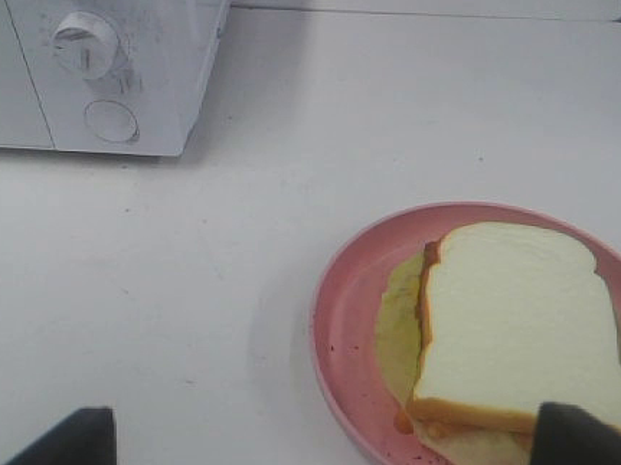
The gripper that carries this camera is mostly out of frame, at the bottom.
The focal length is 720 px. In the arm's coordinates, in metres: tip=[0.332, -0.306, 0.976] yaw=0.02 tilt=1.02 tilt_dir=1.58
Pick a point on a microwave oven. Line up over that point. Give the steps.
Microwave oven: at (66, 52)
Spot straight below the gripper: below the picture
Offset right in the picture ≈ -0.148 m
Offset up in the picture ≈ 0.332 m
Picture right, in the arm's axes = (cos(yaw), sin(yaw)) = (cos(0.02), sin(0.02)) = (1.000, 0.020)
Picture up, in the arm's axes = (-sin(yaw), cos(yaw)) = (-0.020, 1.000)
Move = offset right × picture right + offset up × picture up = -0.148 × (1.000, 0.020) + 0.332 × (-0.020, 1.000) = (-0.155, 0.329) m
Target = tip + move = (0.332, -0.306) + (-0.155, 0.329) = (0.177, 0.023) m
Distance to move = √((-0.155)² + 0.329²) = 0.364 m
Lined up already (within 0.02 m)? 0.364 ≥ 0.02, so no
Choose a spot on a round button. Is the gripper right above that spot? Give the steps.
Round button: at (111, 121)
Spot straight below the gripper: below the picture
Offset right in the picture ≈ -0.136 m
Offset up in the picture ≈ 0.343 m
Picture right, in the arm's axes = (cos(yaw), sin(yaw)) = (cos(0.02), sin(0.02)) = (1.000, 0.020)
Picture up, in the arm's axes = (-sin(yaw), cos(yaw)) = (-0.020, 1.000)
Move = offset right × picture right + offset up × picture up = -0.136 × (1.000, 0.020) + 0.343 × (-0.020, 1.000) = (-0.143, 0.340) m
Target = tip + move = (0.332, -0.306) + (-0.143, 0.340) = (0.189, 0.034) m
Distance to move = √((-0.143)² + 0.340²) = 0.369 m
Lined up (within 0.02 m)? 0.369 ≥ 0.02, so no
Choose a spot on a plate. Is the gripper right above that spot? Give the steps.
Plate: at (355, 280)
Spot straight below the gripper: below the picture
Offset right in the picture ≈ 0.030 m
Offset up in the picture ≈ 0.220 m
Picture right, in the arm's axes = (cos(yaw), sin(yaw)) = (cos(0.02), sin(0.02)) = (1.000, 0.020)
Picture up, in the arm's axes = (-sin(yaw), cos(yaw)) = (-0.020, 1.000)
Move = offset right × picture right + offset up × picture up = 0.030 × (1.000, 0.020) + 0.220 × (-0.020, 1.000) = (0.026, 0.221) m
Target = tip + move = (0.332, -0.306) + (0.026, 0.221) = (0.358, -0.085) m
Distance to move = √(0.026² + 0.221²) = 0.223 m
Lined up (within 0.02 m)? 0.223 ≥ 0.02, so no
